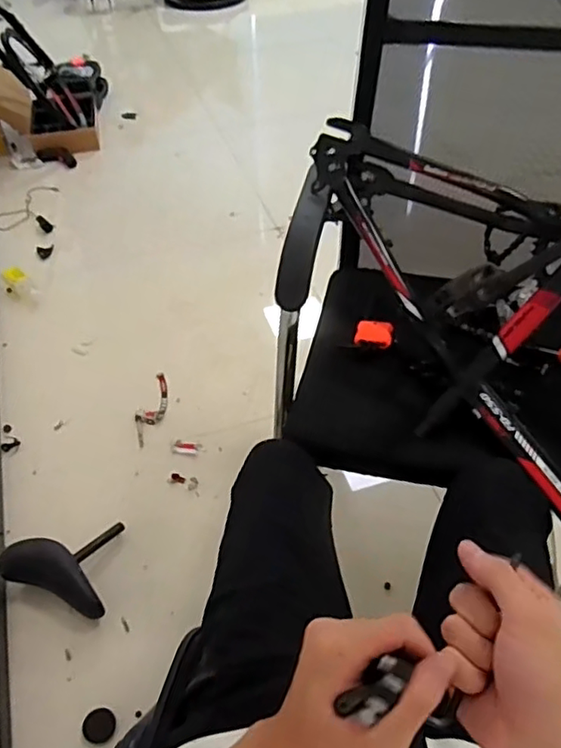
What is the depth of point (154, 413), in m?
1.499
